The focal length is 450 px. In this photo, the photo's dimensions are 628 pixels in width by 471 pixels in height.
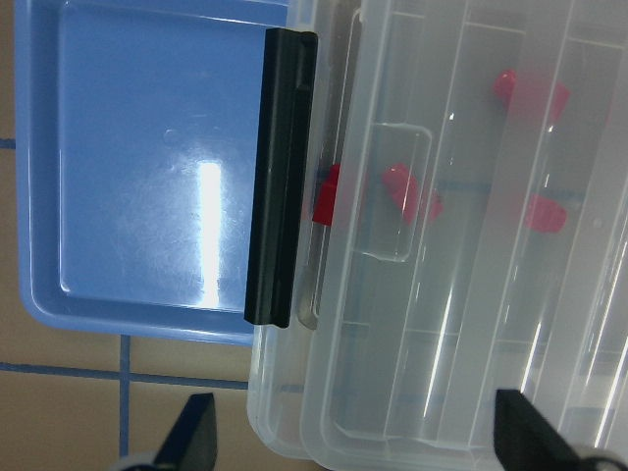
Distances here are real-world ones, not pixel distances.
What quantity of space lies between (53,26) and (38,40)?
2.0 centimetres

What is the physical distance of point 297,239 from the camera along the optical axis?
274mm

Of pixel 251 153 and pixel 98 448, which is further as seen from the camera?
pixel 98 448

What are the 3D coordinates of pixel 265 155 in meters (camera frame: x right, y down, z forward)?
(-0.030, -0.048, 0.265)

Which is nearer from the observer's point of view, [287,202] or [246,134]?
[287,202]

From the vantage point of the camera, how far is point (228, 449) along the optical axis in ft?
1.663

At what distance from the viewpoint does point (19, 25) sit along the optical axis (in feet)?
1.262

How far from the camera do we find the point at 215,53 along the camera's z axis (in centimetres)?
41.8

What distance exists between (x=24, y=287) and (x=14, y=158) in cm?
12.4

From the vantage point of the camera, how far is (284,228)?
271 mm

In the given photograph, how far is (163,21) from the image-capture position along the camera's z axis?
41.1 centimetres

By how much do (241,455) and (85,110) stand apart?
0.396 m

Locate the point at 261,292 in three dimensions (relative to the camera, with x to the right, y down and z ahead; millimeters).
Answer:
(-34, 34, 279)

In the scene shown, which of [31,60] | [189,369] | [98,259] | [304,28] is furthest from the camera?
[189,369]

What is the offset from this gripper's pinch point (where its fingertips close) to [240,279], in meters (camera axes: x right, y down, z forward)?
(-0.090, -0.015, 0.303)

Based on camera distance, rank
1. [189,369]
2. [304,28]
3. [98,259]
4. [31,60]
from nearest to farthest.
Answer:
[304,28], [31,60], [98,259], [189,369]

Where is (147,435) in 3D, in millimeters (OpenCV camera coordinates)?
(-186, 218, 501)

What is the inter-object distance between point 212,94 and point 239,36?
58 mm

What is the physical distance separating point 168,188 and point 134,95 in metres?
0.091

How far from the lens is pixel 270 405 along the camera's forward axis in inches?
12.10

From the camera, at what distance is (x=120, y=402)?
49.2 cm

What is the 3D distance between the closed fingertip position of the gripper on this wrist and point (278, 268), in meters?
0.128

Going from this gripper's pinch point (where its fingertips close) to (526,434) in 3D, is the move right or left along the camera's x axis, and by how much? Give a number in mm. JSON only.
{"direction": "right", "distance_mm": 44}

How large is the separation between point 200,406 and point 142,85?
0.369 meters

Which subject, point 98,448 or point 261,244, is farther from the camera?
point 98,448

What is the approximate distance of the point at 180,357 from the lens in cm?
48.2

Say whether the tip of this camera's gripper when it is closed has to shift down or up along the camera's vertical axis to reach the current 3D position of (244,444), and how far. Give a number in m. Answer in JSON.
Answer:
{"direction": "down", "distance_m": 0.172}
